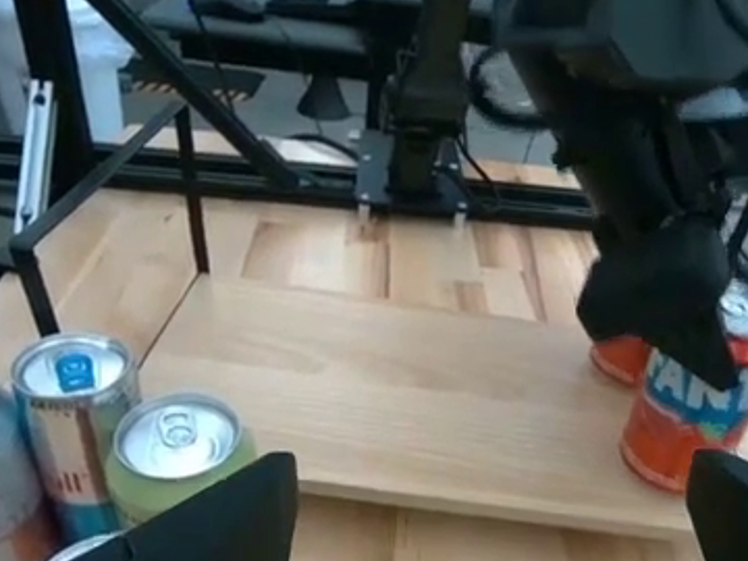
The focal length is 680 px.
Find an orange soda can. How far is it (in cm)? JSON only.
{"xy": [620, 356], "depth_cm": 47.4}
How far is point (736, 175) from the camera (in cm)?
31.5
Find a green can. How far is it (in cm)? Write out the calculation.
Location: (181, 435)
Edges: (109, 481), (233, 414)
Size in pixels = √((233 - 109)² + (481 - 414)²) = 141 px
True size ≈ 5.9 cm
Distance from the camera = focal length · true size / size in pixels = 680 · 5.9 / 141 = 28.5 cm
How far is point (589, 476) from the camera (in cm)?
41.9
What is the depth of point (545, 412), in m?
0.46
